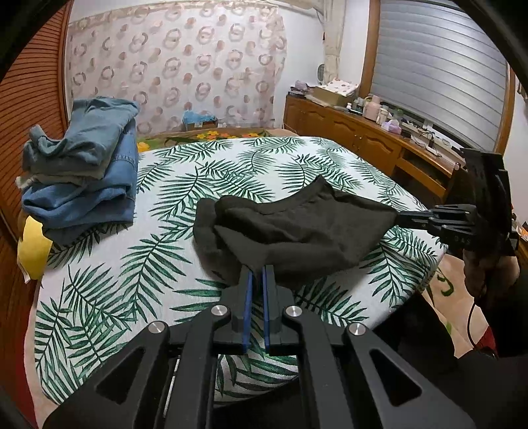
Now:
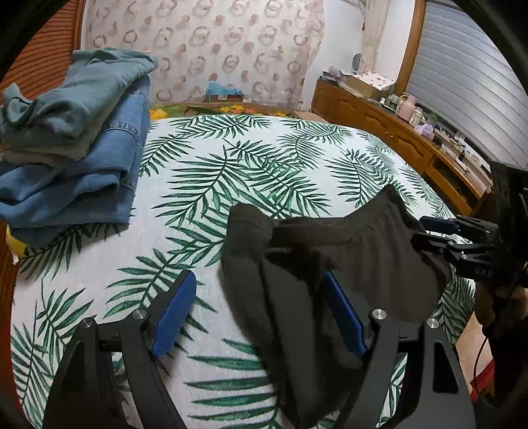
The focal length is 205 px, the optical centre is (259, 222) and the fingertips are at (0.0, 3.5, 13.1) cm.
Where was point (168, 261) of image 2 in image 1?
[161, 239]
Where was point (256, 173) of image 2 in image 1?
[219, 182]
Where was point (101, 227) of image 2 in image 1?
[114, 226]
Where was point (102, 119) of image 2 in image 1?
[111, 153]
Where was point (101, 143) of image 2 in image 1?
[112, 168]
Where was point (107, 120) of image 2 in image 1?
[113, 154]
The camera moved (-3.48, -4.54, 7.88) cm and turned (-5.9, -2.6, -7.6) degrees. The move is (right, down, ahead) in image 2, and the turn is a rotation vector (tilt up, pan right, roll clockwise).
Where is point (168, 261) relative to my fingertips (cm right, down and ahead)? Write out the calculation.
In image 1: (161, 239)
Lens distortion: small
With the camera's turn undone = (161, 239) rotated by (5.9, 2.6, 7.6) degrees = (172, 206)
Parallax in y = 206 − 261 = -55 px
Pixels from centre = 206 − 222 = -16 px
Depth = (focal length × move down − pixels from centre × move ahead) / parallax = (205 × (-4.54) − (-16) × 7.88) / (-55) = (-930.7 − (-126.08)) / (-55) = -804.62 / (-55) = 14.6 cm
Right of the camera ≈ -7.1 cm
Down from the camera ≈ 3.0 cm
From the fingertips = (right, down, depth) − fingertips = (-7.1, 3.0, 14.6) − (0.0, 3.5, 13.1) = (-7.1, -0.5, 1.5) cm
If I closed now, would that point be between the fingertips? no
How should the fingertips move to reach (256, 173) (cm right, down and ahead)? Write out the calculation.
In image 1: (219, 182)
Lens distortion: too large to triangulate
Estimated depth ≈ 22.8 cm
Right of the camera ≈ -0.3 cm
Down from the camera ≈ -5.6 cm
From the fingertips = (right, down, depth) − fingertips = (-0.3, -5.6, 22.8) − (0.0, 3.5, 13.1) = (-0.3, -9.1, 9.7) cm
If I closed now, would that point be between the fingertips? no
